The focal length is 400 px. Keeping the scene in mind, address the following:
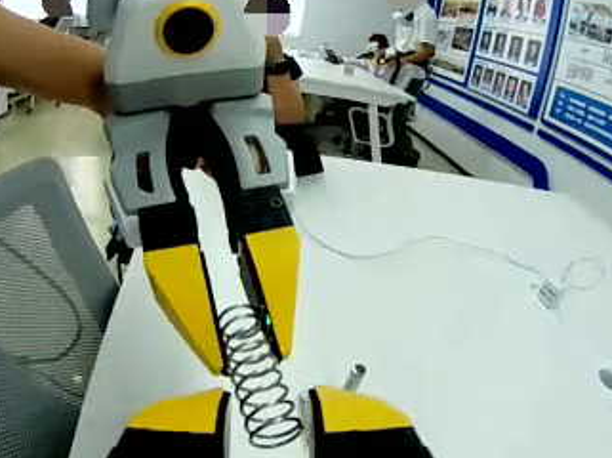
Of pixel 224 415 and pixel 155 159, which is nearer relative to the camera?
pixel 224 415

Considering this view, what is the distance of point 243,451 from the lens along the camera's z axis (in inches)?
10.81

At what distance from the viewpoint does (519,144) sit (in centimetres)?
285.6

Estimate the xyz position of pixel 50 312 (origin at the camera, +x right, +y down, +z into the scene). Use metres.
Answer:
(-0.237, 0.083, 0.317)

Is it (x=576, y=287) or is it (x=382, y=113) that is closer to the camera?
(x=576, y=287)

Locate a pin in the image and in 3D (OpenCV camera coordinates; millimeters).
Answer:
[355, 380], at (41, 121, 303)

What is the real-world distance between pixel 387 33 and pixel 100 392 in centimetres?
501.7

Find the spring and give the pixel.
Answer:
[256, 380]

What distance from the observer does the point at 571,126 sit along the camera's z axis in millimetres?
2282

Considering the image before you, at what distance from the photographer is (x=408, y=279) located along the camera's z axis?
1.765 feet

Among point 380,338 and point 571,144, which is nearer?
point 380,338

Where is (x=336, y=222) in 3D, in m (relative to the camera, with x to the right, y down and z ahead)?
(0.049, -0.010, 0.648)

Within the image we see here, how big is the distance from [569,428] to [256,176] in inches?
16.64

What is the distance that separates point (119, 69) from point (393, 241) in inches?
20.83

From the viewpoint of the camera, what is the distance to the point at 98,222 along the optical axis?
187.7 cm

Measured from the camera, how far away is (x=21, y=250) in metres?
0.292

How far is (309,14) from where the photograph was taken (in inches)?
167.08

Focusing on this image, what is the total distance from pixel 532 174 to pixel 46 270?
313.4 centimetres

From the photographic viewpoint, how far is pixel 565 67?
7.468 feet
